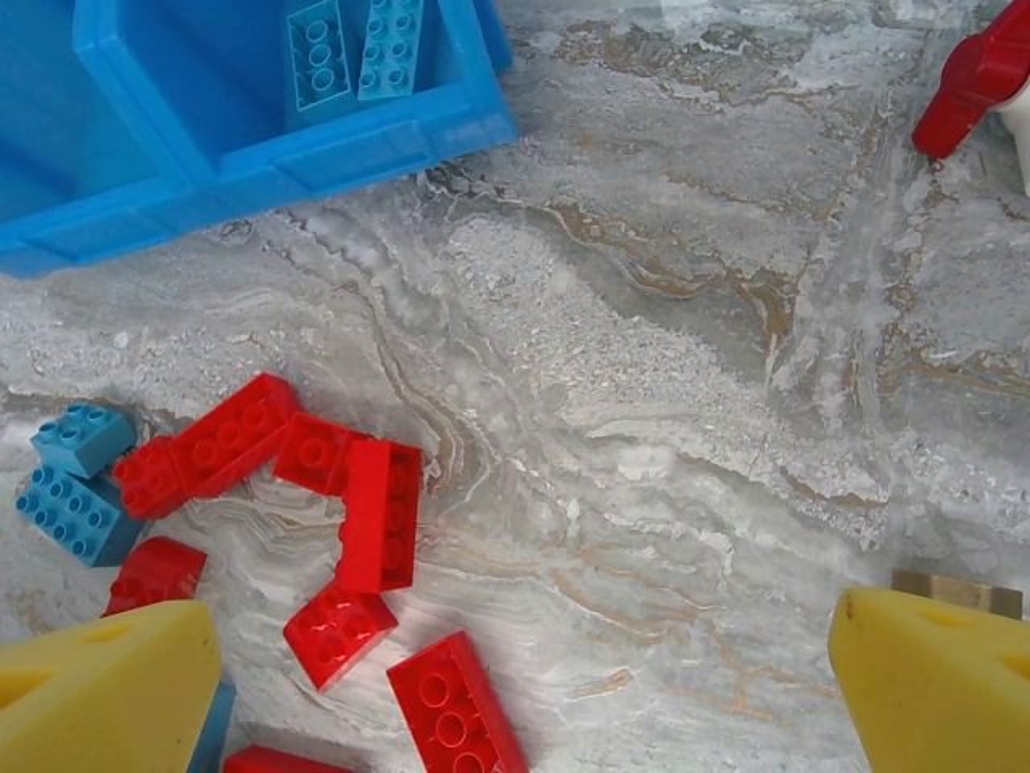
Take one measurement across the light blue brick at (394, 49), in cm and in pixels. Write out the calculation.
Physical size ≈ 3.6 cm
Edge pixels: (365, 46), (435, 55)
Apparent size = √((435 − 365)² + (55 − 46)²) = 71 px
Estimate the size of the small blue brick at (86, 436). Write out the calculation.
Physical size ≈ 4.4 cm
Edge pixels: (48, 464), (120, 413)
Apparent size = √((120 − 48)² + (464 − 413)²) = 88 px
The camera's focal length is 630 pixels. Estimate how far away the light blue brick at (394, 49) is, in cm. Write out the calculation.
Distance from the camera = focal length × physical size ÷ apparent size = 630 × 3.6 ÷ 71 = 31.9 cm
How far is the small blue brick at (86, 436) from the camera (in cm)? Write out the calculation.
Distance from the camera = focal length × physical size ÷ apparent size = 630 × 4.4 ÷ 88 = 31.5 cm
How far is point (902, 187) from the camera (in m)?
0.27
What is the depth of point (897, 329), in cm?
25.4
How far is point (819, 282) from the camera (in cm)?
26.6
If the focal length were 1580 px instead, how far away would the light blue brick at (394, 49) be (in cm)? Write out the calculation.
Distance from the camera = focal length × physical size ÷ apparent size = 1580 × 3.6 ÷ 71 = 80.1 cm
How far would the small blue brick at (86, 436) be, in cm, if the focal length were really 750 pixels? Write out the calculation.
Distance from the camera = focal length × physical size ÷ apparent size = 750 × 4.4 ÷ 88 = 37.5 cm
